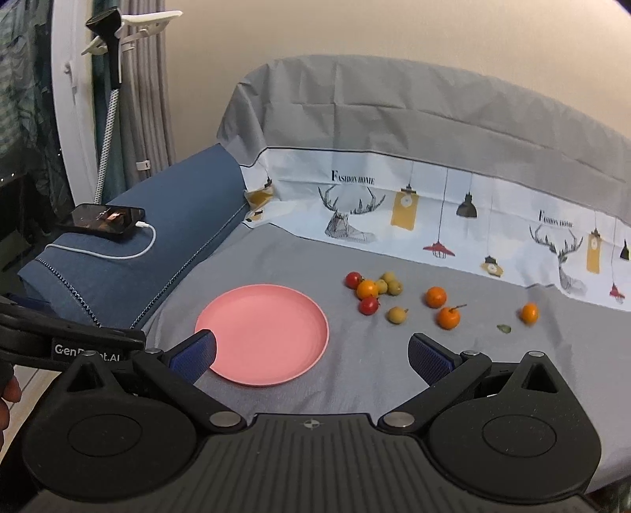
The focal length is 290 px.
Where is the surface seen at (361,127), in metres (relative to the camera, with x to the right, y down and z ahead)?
(0.122, -0.346, 0.681)

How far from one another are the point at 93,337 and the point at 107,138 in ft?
2.669

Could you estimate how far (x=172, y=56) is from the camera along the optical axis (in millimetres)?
830

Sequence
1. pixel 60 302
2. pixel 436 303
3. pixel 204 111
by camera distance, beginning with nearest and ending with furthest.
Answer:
pixel 60 302 < pixel 436 303 < pixel 204 111

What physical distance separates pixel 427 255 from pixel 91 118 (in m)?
1.149

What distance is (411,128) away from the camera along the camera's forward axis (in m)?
0.649

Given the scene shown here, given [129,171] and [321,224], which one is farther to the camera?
[129,171]

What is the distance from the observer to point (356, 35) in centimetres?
66.3

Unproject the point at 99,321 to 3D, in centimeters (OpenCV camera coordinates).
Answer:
(-28.3, 7.5, 31.2)

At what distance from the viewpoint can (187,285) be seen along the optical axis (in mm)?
481

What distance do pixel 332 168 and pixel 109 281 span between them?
1.948 ft

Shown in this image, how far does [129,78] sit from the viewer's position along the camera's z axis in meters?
0.613

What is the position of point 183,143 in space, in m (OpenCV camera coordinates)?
(-0.522, -0.488, 1.040)

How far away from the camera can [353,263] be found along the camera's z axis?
0.604 metres

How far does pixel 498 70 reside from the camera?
575mm

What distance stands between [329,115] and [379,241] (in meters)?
0.345

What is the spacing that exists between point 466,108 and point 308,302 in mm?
625

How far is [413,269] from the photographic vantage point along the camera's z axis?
59.0 cm

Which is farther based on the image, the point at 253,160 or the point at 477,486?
the point at 253,160

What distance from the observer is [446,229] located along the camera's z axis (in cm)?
69.0

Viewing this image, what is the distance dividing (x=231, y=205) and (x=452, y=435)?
679mm

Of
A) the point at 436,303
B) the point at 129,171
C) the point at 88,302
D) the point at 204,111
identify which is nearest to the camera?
the point at 88,302

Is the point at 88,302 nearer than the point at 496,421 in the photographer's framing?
No
